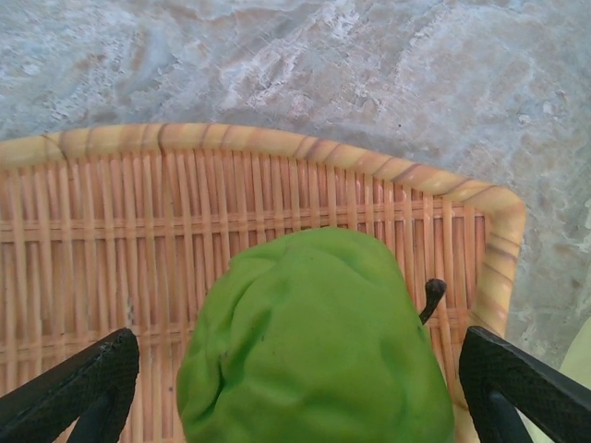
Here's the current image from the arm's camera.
**Question:** How far would I have to move to get from the spot at pixel (458,293) to the woven plate near (111,231) in a straight line? Answer in a sentence.
**Answer:** The spot at pixel (458,293) and the woven plate near (111,231) sit about 12.2 cm from each other.

**Question:** How far would I have to move to get from the green fruit near (314,341) to the spot at pixel (216,15) in a straight line? Answer in a sentence.
**Answer:** The green fruit near (314,341) and the spot at pixel (216,15) sit about 15.4 cm from each other.

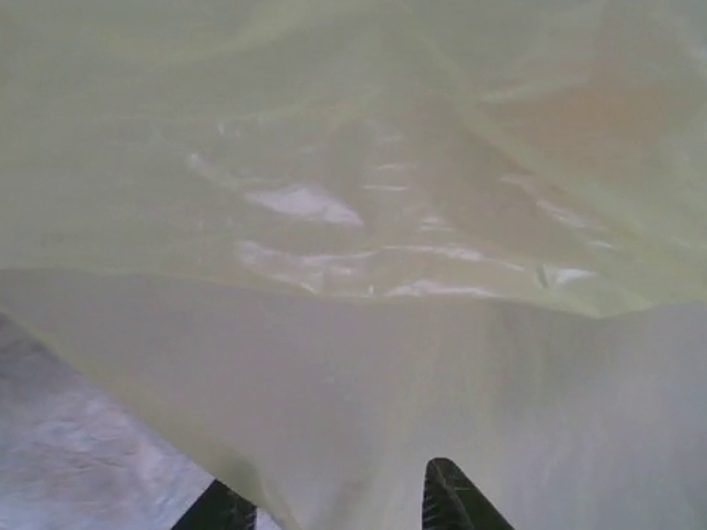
**Question:** How far would I have to move to get from the spot at pixel (355,28) to the spot at pixel (98,63) in a straight line? Answer in a sentence.
**Answer:** The spot at pixel (355,28) and the spot at pixel (98,63) sit about 8.9 cm from each other.

**Question:** How far would I have to move to get from the spot at pixel (366,472) to the spot at pixel (609,423) in a straight line? Answer in a sentence.
**Answer:** The spot at pixel (366,472) and the spot at pixel (609,423) sit about 12.1 cm from each other.

